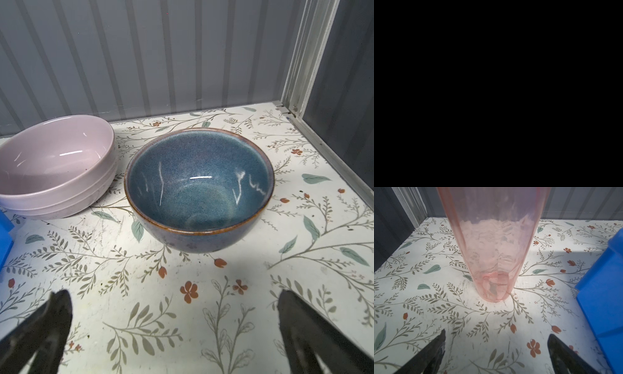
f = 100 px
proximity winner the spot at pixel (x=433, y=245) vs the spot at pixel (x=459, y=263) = The spot at pixel (x=459, y=263)
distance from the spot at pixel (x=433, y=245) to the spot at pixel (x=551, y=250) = 10.8 in
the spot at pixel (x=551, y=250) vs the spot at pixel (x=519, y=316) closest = The spot at pixel (x=519, y=316)
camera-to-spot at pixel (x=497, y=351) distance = 5.0 in
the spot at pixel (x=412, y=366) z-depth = 2.4 in
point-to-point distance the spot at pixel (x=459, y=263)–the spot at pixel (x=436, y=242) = 4.0 in
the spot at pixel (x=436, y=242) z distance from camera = 10.0 in
